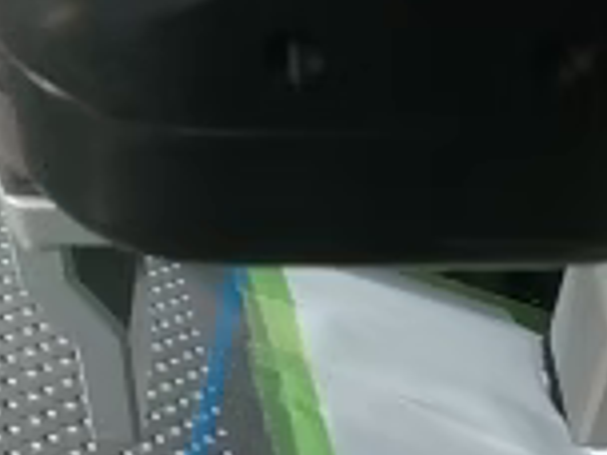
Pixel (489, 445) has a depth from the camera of 81.8 cm.
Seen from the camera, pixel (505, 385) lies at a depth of 91.6 cm.
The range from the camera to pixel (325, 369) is 78.4 cm.
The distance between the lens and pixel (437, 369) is 87.5 cm.
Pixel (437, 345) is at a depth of 90.9 cm.
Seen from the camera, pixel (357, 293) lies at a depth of 91.3 cm.
